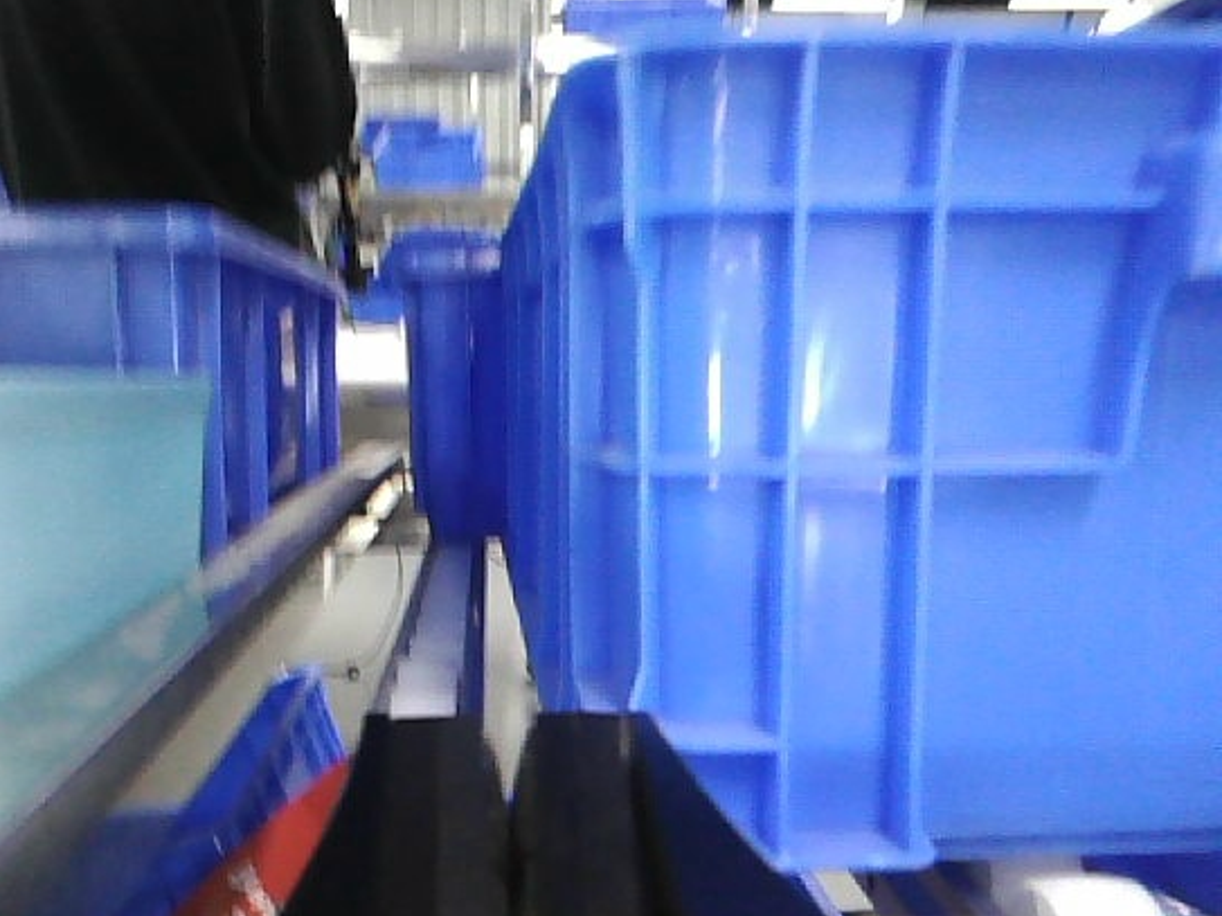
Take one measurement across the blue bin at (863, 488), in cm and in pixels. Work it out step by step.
Physical size ~ 17.3 cm
Edge pixels: (863, 32), (863, 867)
Apparent size = 867 - 32 = 835 px
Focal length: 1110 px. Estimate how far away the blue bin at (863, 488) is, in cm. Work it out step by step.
Distance from the camera = focal length * physical size / apparent size = 1110 * 17.3 / 835 = 23.0 cm
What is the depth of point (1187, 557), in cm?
24.5
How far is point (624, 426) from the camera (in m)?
0.240
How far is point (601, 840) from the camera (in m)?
0.091
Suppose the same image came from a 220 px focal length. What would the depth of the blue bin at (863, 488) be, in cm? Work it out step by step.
Distance from the camera = focal length * physical size / apparent size = 220 * 17.3 / 835 = 4.6 cm
